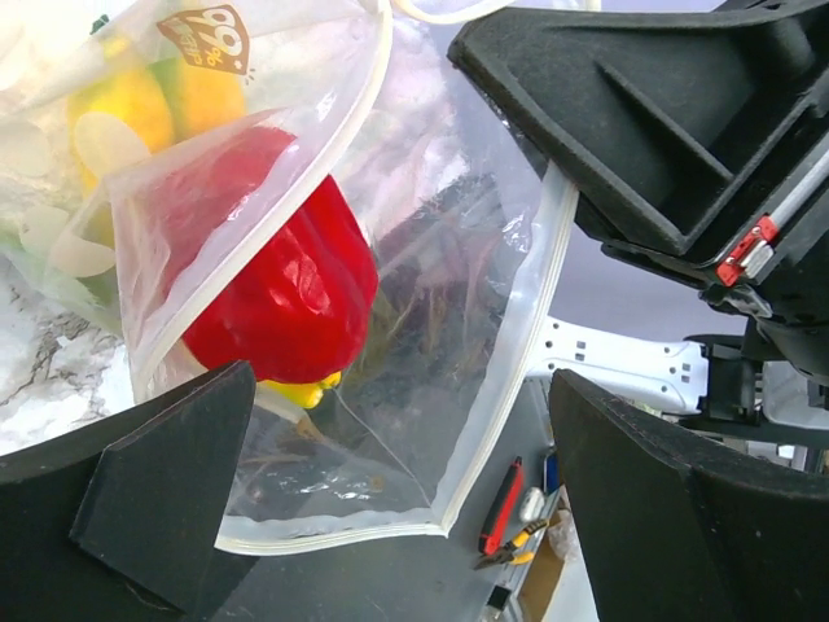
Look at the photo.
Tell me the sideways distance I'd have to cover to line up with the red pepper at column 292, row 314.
Left: 3.5 cm.
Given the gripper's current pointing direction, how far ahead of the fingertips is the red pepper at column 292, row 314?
2.6 cm.
